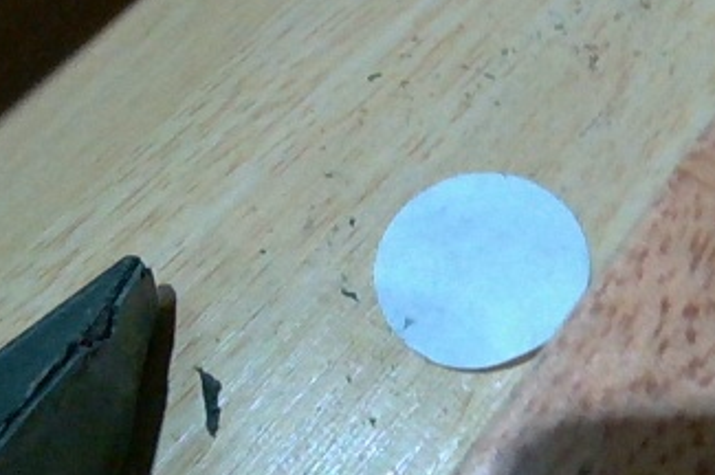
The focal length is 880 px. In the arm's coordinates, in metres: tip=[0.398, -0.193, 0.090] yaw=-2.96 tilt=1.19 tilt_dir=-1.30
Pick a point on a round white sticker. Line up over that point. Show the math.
Round white sticker: at (480, 271)
Where the gripper would land: (507, 307)
Offset right in the image ≈ -0.002 m
Offset up in the image ≈ 0.003 m
Image right, in the arm's axes = (cos(yaw), sin(yaw)) = (cos(-2.96), sin(-2.96)) = (-0.984, -0.181)
Image up, in the arm's axes = (-sin(yaw), cos(yaw)) = (0.181, -0.984)
Move = offset right × image right + offset up × image up = -0.002 × (-0.984, -0.181) + 0.003 × (0.181, -0.984) = (0.003, -0.003) m
Target = tip + move = (0.398, -0.193) + (0.003, -0.003) = (0.401, -0.196) m
Length of the move = √(0.003² + (-0.003)²) = 0.004 m
Lined up to begin with (within 0.02 m)? 0.004 < 0.02, so yes
